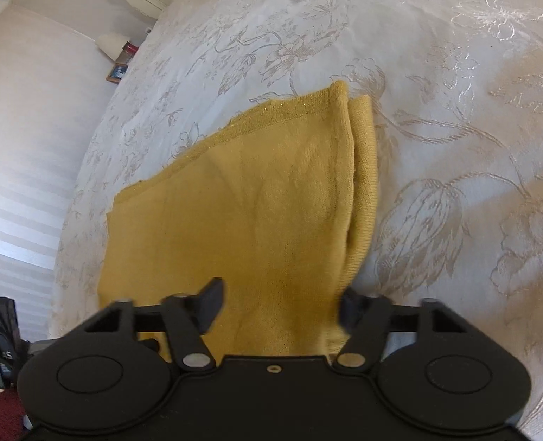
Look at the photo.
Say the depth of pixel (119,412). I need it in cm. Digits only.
3.5
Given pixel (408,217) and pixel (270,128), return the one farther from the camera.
pixel (270,128)
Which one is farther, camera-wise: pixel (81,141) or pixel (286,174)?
pixel (81,141)
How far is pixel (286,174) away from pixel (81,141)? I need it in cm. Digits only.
173.6
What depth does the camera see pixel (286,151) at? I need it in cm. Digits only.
17.0
